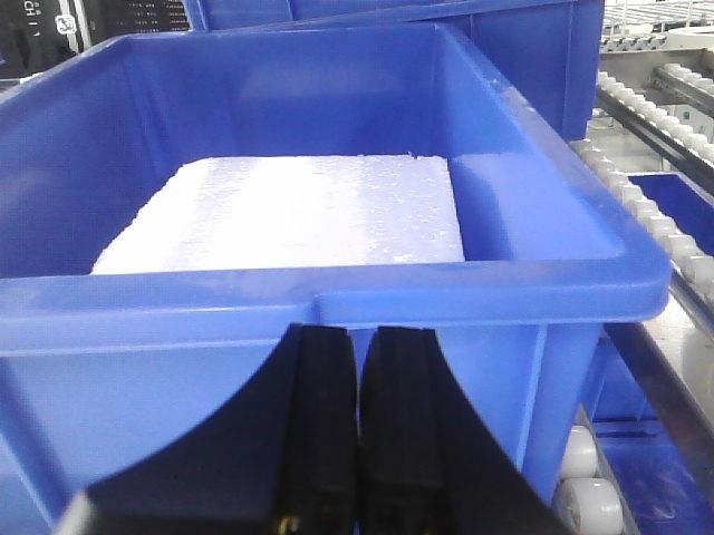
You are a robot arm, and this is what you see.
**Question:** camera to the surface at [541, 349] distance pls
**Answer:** 0.190 m

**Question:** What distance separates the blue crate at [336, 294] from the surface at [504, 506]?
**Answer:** 0.097 m

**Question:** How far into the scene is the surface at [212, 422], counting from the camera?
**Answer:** 0.079 m

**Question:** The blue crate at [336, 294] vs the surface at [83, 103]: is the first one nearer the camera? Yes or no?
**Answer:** yes

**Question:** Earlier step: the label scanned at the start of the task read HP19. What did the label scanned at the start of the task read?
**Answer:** HP19

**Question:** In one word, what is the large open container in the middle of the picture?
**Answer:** Bin

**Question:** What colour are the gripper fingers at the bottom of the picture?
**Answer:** Black

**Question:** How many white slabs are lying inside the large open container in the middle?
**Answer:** Just one

